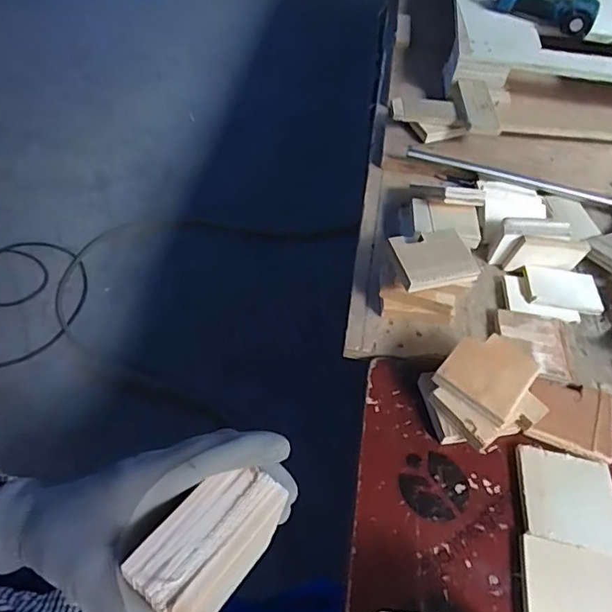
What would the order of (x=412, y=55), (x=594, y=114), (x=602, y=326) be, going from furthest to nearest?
1. (x=412, y=55)
2. (x=594, y=114)
3. (x=602, y=326)

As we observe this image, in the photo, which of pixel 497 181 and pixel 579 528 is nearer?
pixel 579 528

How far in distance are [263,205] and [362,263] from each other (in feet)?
3.141

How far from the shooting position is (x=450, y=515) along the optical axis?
508 millimetres

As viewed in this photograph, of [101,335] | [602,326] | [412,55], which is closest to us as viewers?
[602,326]

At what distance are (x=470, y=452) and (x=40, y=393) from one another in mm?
1039

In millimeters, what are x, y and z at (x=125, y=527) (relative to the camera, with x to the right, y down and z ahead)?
(-104, 127, 294)

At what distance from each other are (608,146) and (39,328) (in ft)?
4.210

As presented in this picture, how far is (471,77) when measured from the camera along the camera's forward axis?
860 mm

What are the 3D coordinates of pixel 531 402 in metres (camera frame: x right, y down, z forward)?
(0.236, 0.101, 0.548)

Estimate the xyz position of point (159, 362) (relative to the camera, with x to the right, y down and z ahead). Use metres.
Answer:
(-0.370, 0.141, 1.288)

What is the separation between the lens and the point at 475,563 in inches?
19.06

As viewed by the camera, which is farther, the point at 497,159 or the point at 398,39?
the point at 398,39

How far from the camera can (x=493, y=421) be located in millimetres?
520

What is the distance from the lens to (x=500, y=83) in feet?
2.832

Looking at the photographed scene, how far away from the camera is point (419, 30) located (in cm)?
102.7

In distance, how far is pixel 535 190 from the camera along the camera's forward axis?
763mm

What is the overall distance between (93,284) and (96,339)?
0.497ft

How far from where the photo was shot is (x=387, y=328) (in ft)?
2.100

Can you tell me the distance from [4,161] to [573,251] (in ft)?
5.232

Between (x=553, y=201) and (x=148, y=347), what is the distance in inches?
38.41

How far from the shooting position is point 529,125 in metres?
0.859

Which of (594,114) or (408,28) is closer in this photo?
(594,114)
